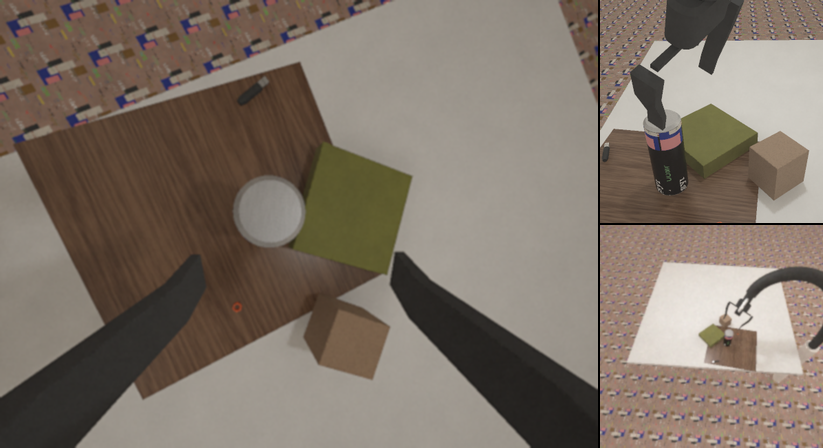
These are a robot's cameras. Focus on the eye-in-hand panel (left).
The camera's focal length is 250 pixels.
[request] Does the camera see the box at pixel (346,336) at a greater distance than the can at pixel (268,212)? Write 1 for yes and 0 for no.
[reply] 1
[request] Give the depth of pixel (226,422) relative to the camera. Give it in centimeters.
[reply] 30.2 cm
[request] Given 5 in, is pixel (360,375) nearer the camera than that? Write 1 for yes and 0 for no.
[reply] 0
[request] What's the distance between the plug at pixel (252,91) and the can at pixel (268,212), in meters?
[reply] 0.196 m
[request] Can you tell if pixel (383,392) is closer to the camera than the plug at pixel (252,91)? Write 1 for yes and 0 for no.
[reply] 0
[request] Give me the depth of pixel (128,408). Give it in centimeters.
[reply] 27.9 cm
